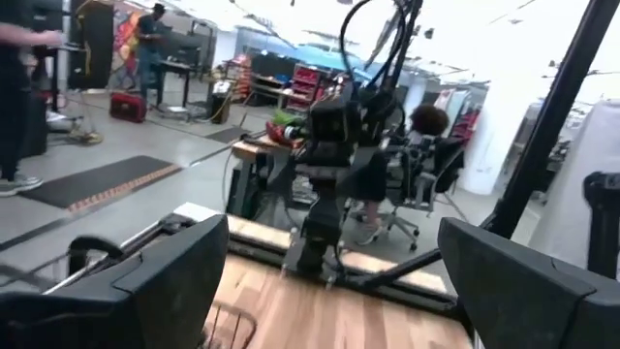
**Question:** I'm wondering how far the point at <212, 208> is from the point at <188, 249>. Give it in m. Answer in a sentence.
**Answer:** Taking depth into account, the point at <188, 249> and the point at <212, 208> are 2.75m apart.

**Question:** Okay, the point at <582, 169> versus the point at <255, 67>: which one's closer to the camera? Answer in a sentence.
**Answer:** Comparing the point at <582, 169> with the point at <255, 67>, the nearer to the camera is the point at <582, 169>.

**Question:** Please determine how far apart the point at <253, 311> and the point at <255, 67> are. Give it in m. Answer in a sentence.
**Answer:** A straight line from the point at <253, 311> to the point at <255, 67> would be 5.07m long.

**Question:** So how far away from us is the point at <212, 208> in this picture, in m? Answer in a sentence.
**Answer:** In camera coordinates, the point at <212, 208> has a depth of 2.69m.

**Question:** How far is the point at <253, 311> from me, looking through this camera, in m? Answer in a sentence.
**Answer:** As far as I can tell, the point at <253, 311> is 0.58m from the camera.

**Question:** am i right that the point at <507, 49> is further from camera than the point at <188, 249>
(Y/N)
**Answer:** Y

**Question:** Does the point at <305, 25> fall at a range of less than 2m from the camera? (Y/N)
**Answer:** N

